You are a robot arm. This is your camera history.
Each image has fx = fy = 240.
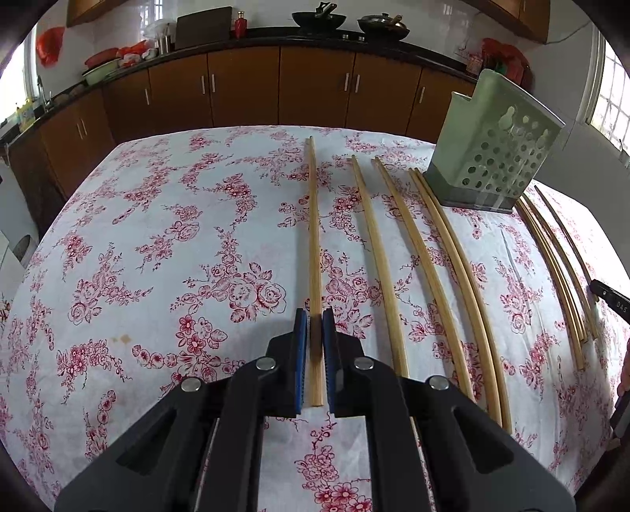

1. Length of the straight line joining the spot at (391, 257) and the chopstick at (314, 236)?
They're about 56 mm apart.
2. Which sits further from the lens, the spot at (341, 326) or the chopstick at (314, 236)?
The chopstick at (314, 236), I'd say.
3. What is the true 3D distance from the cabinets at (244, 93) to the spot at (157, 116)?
Looks like 557 mm.
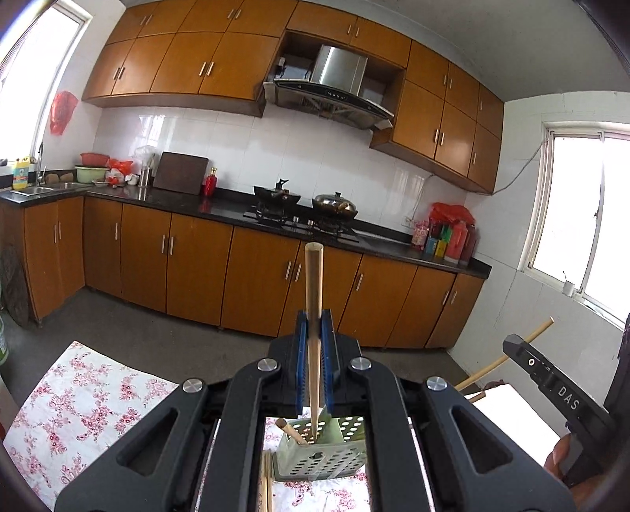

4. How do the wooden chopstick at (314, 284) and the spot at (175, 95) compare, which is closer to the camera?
Closer: the wooden chopstick at (314, 284)
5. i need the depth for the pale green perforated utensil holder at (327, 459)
I'd say 217 mm.
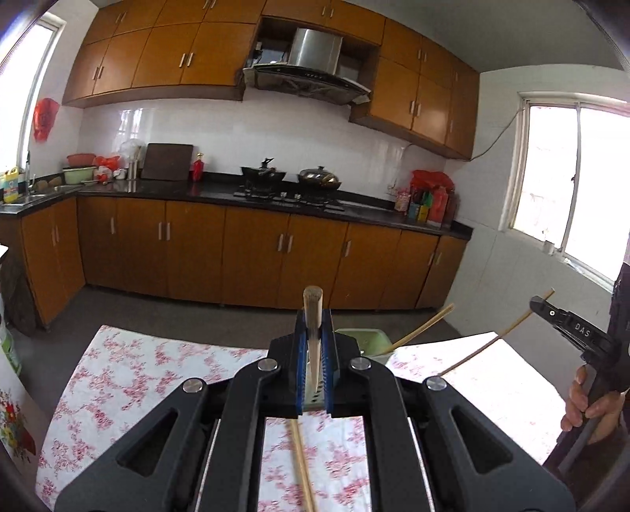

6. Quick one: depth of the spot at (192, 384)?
It's roughly 65 mm from the lens.
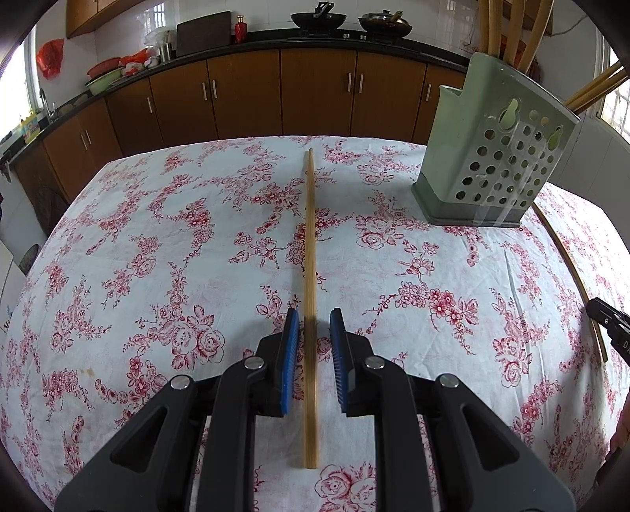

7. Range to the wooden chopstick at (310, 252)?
Roughly 158 mm from the viewpoint.
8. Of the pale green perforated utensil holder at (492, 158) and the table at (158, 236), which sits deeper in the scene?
The table sits farther back.
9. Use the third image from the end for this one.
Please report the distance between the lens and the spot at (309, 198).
About 1831 mm.
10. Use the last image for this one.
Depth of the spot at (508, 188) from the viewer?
Its depth is about 157 mm.
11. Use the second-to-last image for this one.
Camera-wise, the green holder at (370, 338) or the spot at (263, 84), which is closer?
The closer one is the green holder at (370, 338).
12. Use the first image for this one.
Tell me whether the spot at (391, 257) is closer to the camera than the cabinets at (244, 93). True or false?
True.
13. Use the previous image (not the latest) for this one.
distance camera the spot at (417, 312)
About 2051 mm.
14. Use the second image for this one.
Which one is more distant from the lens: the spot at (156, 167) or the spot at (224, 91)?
It would be the spot at (156, 167).
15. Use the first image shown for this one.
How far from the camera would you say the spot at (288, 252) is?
It's roughly 159 mm from the lens.
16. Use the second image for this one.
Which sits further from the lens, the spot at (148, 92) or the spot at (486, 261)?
Looks like the spot at (486, 261).
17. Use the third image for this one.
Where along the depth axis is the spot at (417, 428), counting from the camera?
The camera is 59 mm from the spot at (417, 428).
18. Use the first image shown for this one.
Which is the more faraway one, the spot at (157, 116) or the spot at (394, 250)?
The more distant is the spot at (157, 116).
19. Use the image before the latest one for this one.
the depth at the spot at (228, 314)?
I'd estimate 1532 mm.
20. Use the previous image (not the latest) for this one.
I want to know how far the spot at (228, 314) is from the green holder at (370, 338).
Around 1353 mm, point to point.
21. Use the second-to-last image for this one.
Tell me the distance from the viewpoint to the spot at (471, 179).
Around 1787 mm.
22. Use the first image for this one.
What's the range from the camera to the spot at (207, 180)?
Looks like 204 mm.
